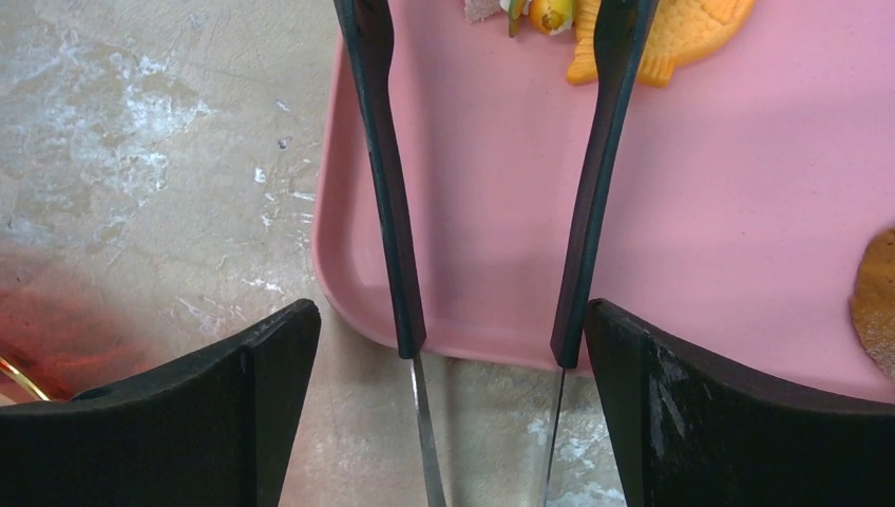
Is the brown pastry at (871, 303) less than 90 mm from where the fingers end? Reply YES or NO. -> NO
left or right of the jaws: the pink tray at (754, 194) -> right
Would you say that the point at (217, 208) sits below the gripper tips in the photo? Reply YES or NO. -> NO
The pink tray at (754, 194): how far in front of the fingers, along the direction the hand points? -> 3.1 cm
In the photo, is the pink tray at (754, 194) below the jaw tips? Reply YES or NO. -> NO
